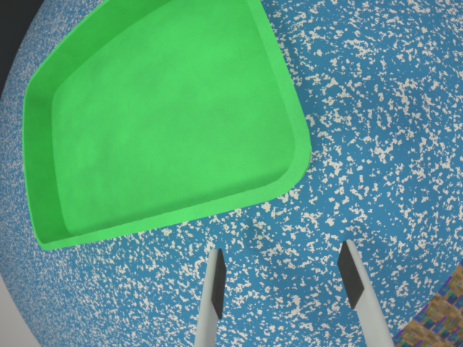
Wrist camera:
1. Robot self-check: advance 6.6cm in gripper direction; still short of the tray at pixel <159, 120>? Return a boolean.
true
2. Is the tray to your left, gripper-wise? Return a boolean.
true
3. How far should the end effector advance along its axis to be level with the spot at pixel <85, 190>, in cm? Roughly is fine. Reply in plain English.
Approximately 8cm.
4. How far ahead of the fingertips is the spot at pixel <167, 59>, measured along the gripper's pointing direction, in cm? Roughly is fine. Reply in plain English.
Approximately 11cm.
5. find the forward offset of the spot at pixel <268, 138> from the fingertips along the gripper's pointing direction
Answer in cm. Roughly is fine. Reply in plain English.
Estimated 6cm.
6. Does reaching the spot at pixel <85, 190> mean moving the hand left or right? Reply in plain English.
Pretty sure it's left.
